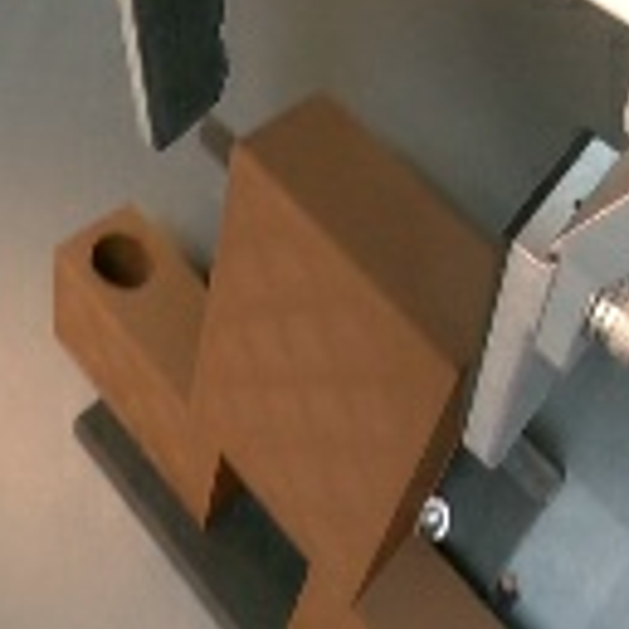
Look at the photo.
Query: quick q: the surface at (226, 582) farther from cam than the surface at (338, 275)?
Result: yes
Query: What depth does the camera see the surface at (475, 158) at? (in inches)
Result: approx. 9.4 in
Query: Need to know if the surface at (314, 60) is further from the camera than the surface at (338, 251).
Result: yes
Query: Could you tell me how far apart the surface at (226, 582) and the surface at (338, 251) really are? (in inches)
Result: approx. 3.9 in
